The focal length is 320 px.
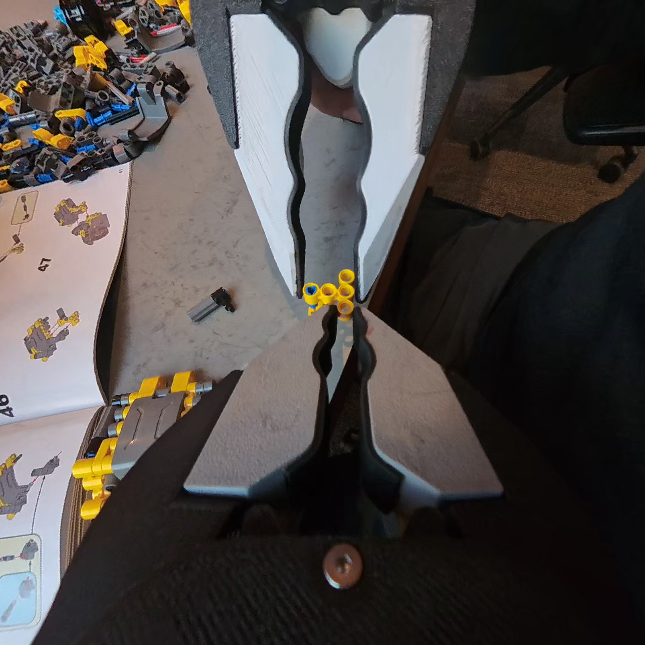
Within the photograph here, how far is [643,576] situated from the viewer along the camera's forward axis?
8.6 cm

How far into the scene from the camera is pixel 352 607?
0.142 feet

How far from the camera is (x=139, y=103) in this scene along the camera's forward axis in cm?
26.8

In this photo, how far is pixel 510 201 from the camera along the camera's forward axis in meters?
0.96

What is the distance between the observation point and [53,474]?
151mm

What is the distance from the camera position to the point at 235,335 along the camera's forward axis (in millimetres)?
180

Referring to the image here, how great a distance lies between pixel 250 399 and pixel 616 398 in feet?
0.41

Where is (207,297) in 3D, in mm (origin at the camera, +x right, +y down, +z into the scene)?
(-62, -13, 185)

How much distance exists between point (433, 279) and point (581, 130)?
16.1cm

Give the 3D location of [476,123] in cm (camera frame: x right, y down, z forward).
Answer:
(52.7, -67.2, 109.8)

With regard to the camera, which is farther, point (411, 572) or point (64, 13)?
point (64, 13)

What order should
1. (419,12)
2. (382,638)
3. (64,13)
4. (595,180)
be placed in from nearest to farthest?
(382,638), (419,12), (64,13), (595,180)

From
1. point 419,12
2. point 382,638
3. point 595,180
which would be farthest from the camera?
point 595,180

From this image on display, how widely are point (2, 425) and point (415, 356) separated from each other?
21.8 centimetres

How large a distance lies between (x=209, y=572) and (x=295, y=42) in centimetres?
15.3

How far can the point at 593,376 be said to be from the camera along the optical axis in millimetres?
117

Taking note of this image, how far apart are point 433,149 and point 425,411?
19.3 centimetres

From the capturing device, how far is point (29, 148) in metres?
0.28

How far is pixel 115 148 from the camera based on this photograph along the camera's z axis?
25.4cm

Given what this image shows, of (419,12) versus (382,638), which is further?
(419,12)

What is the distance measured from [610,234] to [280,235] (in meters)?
0.14

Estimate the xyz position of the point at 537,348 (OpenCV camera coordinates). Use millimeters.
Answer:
(104, 12, 147)
